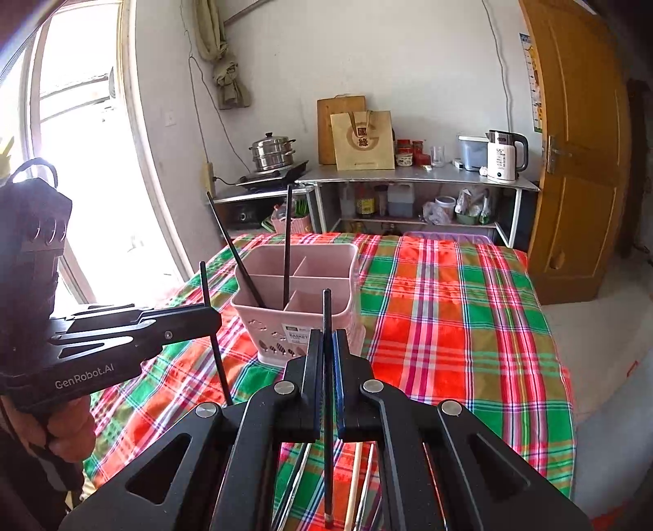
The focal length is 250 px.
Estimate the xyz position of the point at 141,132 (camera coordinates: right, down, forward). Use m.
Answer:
(-0.996, -0.772, 0.928)

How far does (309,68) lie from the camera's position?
47.10 inches

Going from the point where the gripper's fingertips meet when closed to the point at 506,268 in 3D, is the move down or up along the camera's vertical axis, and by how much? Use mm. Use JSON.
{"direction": "up", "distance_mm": 47}

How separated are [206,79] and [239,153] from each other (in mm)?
636

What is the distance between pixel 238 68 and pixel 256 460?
6.696 feet

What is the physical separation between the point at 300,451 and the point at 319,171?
4.415 feet

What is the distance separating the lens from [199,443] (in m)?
0.050

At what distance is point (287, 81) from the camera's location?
128.4 cm

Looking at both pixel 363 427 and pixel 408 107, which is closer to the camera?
pixel 363 427

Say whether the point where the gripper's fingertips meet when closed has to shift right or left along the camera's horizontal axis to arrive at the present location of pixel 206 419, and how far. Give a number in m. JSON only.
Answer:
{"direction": "left", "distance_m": 0.036}

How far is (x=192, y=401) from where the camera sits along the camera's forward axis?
28.9 centimetres

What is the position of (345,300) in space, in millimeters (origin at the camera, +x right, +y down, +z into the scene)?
(24, 30, 288)

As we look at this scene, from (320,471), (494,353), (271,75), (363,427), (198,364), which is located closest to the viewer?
(363,427)

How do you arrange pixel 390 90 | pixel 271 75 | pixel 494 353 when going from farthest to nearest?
pixel 271 75, pixel 390 90, pixel 494 353

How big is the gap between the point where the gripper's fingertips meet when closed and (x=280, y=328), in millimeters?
167

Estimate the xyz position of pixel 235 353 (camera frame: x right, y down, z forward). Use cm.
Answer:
(-13.7, 12.1, 35.5)

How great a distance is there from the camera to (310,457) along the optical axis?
0.718ft

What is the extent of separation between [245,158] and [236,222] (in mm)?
515

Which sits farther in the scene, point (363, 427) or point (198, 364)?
point (198, 364)

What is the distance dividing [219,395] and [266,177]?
1.206m

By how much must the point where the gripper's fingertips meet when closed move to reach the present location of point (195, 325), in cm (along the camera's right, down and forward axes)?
(-8.0, -0.5, 0.9)

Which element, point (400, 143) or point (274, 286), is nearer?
point (274, 286)

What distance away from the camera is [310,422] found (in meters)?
0.066

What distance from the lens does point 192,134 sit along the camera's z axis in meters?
1.200

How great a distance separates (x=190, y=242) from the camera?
1.377m

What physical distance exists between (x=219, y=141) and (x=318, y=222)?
2.978ft

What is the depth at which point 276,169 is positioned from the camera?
1.315 m
